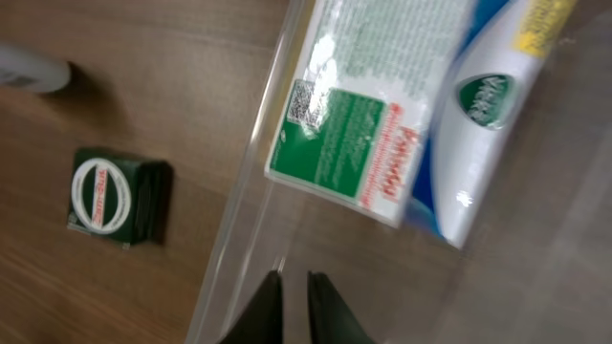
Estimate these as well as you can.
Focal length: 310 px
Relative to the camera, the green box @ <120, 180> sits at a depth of 22.7 centimetres.
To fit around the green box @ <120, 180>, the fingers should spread 7.0 centimetres.
